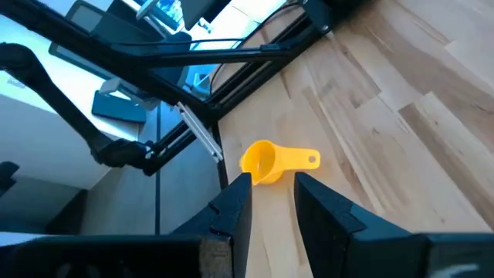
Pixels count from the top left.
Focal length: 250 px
Measure how far the yellow cup at 268,158 is from the gripper's fingertips. Answer in centimetres. -> 32.2 cm
